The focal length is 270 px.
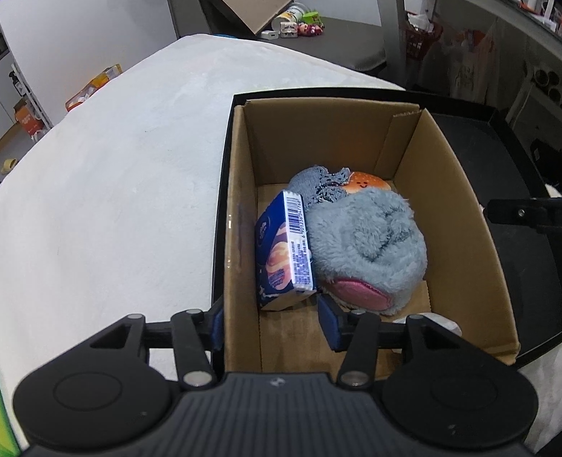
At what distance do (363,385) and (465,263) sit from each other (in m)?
0.136

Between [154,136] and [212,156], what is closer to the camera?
[212,156]

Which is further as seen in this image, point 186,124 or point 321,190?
point 186,124

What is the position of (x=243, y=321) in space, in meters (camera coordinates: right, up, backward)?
(-0.018, -0.046, -0.126)

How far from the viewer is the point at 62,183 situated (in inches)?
11.79

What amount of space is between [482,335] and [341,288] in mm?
100

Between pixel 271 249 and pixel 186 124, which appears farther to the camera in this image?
pixel 186 124

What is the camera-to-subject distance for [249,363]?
12.7 centimetres

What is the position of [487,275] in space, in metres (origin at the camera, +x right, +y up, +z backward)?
(0.123, -0.027, -0.124)

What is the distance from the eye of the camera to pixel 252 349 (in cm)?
14.0

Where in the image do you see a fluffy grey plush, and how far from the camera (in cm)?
(366, 241), 15.3 cm

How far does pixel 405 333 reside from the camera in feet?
0.283

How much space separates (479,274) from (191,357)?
16.2cm

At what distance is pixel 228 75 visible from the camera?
15.48 inches

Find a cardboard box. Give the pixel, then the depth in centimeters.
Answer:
(456, 226), 15.5 centimeters

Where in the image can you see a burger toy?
[366,181]

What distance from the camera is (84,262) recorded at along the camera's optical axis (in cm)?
23.0

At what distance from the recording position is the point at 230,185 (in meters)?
0.144

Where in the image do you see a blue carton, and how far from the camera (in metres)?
(283, 248), 0.161 metres

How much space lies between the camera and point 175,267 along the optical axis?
0.222m

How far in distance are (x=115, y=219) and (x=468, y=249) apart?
0.323 m
